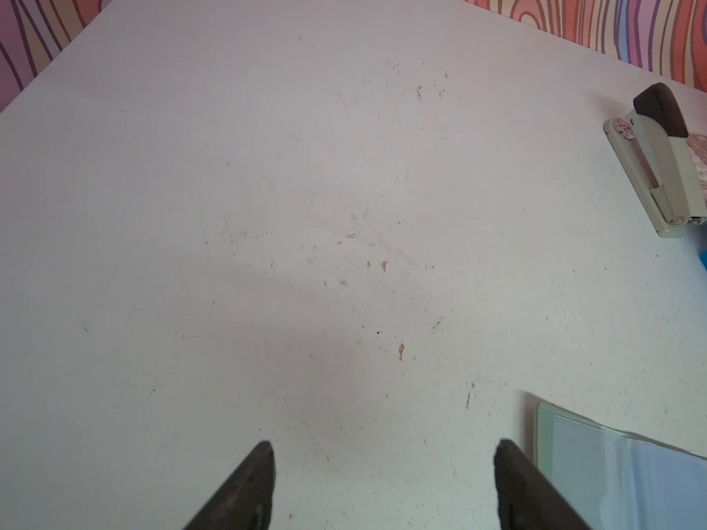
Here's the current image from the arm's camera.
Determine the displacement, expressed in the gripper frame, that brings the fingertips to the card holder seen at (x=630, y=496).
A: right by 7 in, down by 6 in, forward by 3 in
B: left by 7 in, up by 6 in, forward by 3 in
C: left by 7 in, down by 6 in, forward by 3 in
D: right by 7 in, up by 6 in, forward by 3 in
A
